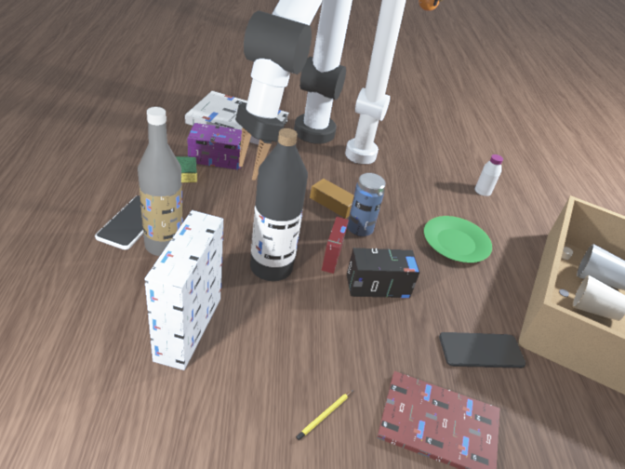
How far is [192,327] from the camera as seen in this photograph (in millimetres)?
862

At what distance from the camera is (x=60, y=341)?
0.887 metres

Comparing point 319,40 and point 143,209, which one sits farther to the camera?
point 319,40

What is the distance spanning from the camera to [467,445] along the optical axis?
833 mm

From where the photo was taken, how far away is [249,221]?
3.878 feet

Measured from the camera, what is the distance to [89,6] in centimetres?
197.4

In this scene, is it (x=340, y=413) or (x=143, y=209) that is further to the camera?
(x=143, y=209)

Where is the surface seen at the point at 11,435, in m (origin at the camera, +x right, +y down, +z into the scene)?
(-0.428, 0.285, 0.762)

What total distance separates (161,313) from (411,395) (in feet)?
1.409

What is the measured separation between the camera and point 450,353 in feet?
3.185

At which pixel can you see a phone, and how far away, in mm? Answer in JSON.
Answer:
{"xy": [481, 350], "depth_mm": 986}

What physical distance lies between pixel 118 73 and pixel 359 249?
102.0 cm

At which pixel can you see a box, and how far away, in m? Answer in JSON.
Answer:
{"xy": [215, 145], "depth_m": 1.281}

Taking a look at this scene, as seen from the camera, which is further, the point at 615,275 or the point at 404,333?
the point at 615,275

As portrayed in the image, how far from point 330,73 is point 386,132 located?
299 millimetres

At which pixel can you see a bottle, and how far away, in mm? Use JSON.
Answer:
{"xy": [278, 209], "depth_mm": 937}

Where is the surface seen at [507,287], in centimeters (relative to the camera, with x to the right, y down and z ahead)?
(41.9, 11.3, 113.8)

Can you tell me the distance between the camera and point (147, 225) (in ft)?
3.355

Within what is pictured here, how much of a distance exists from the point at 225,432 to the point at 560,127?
1.508 metres

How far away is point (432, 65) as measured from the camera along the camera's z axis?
2.011 metres
